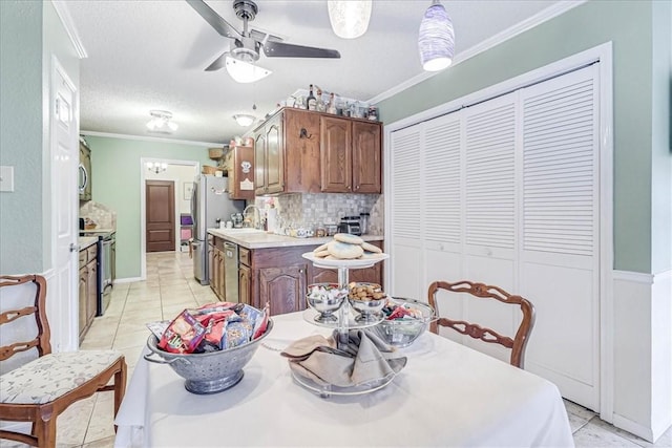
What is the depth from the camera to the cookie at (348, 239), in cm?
101.9
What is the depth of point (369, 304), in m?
0.971
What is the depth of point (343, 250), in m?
0.993
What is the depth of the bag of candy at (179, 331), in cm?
75.6
